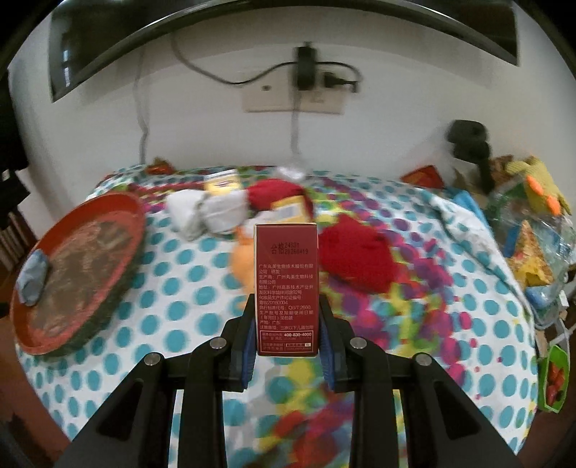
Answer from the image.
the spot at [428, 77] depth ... 237 mm.
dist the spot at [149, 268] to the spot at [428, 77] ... 518 mm.
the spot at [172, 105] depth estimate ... 342 mm.
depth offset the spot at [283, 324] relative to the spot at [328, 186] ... -269 mm.
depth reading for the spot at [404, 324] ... 180 mm.
